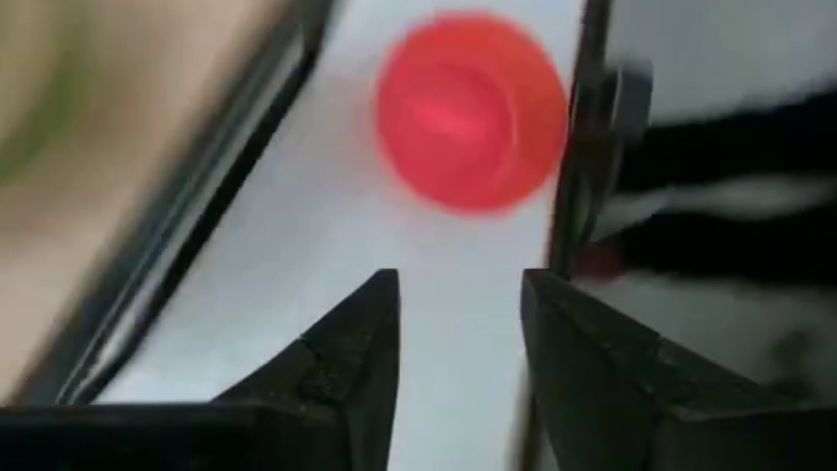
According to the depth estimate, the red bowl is 388 mm from the camera.
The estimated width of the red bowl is 138 mm.
